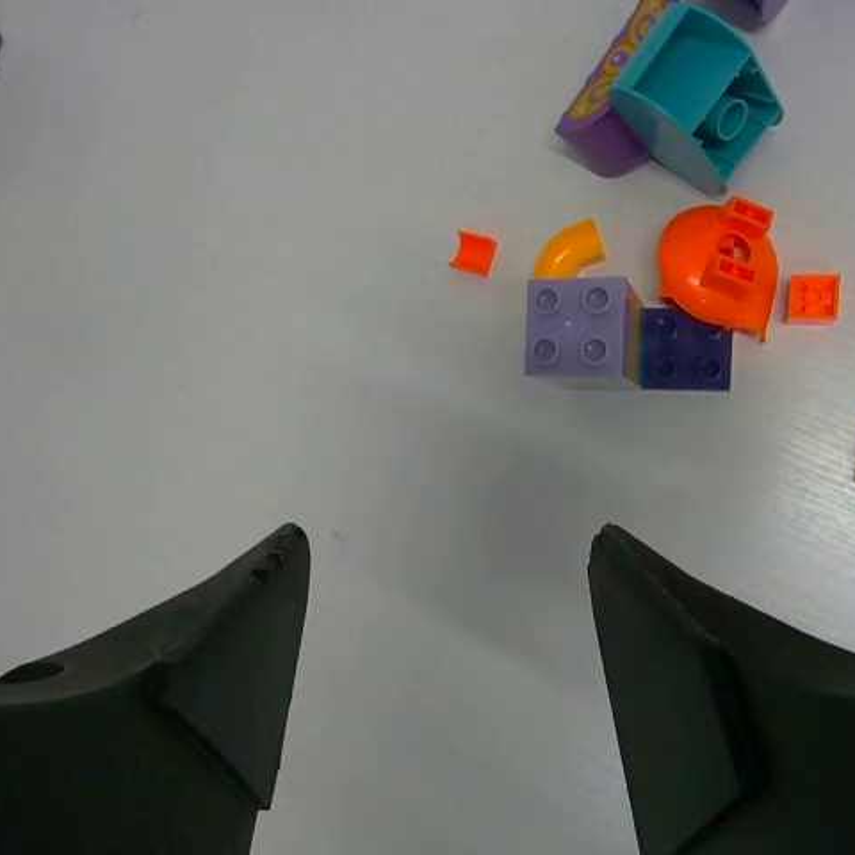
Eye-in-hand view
> Dragging the teal block at column 692, row 93 to the left in the image: toward the centre or away from the centre?
toward the centre
> If one arm comes in from the left edge of the photo and another from the right, which arm is farther from the lilac brick at column 581, row 342, left or right?
left
> Suppose the picture is rotated 360 degrees. Which side of the gripper would the teal block at column 692, row 93 then be on, left or right?
right
